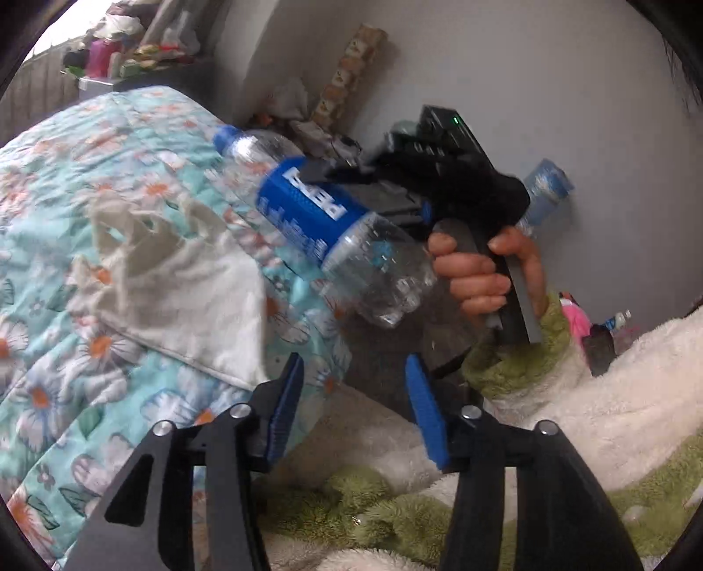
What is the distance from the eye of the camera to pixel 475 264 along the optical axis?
183 mm

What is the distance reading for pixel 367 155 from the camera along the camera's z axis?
167mm

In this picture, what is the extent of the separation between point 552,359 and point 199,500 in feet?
0.951

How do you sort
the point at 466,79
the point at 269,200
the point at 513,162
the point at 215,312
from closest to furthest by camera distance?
the point at 215,312 → the point at 269,200 → the point at 466,79 → the point at 513,162

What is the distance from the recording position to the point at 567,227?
1341mm

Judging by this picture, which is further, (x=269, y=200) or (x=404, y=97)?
(x=404, y=97)

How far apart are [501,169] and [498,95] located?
1.539 feet

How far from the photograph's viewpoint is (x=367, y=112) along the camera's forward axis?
4.476 feet

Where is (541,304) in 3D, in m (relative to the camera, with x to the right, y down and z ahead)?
(0.160, 0.008, 0.188)

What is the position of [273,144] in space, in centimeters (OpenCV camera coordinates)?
(-6.7, -12.7, 19.6)

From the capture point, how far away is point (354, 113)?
1.384 metres

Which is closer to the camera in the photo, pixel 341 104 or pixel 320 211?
pixel 320 211

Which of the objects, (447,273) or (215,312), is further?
(447,273)

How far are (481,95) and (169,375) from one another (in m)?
1.723

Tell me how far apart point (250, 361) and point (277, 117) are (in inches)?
56.27

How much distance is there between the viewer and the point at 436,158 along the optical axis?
0.502 ft

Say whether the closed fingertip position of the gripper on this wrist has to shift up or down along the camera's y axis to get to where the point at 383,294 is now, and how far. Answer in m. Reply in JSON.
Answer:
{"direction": "up", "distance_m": 0.035}

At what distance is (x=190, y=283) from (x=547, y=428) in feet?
0.678

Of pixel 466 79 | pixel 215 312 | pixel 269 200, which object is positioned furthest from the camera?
pixel 466 79

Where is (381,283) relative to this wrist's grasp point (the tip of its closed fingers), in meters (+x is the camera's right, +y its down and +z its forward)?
(0.020, -0.043, 0.052)

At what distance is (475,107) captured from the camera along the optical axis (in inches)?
44.99

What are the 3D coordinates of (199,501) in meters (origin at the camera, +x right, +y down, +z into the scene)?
(-0.080, 0.108, 0.093)

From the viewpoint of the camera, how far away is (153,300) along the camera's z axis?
14.2cm

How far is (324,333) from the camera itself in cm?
19.8

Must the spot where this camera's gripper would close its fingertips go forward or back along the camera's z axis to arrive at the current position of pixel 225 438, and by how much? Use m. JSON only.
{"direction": "back", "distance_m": 0.069}

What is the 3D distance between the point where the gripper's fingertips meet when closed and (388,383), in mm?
705

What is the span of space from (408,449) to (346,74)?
1560 mm
